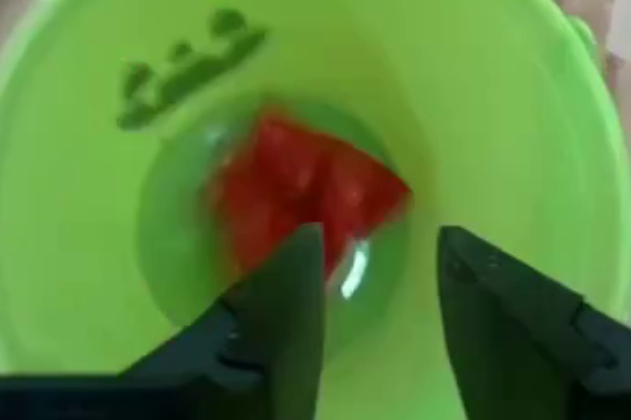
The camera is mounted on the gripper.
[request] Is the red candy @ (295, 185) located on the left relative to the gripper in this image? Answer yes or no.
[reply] yes
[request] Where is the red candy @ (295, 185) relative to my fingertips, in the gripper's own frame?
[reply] left: 0.023 m, down: 0.031 m, forward: 0.100 m
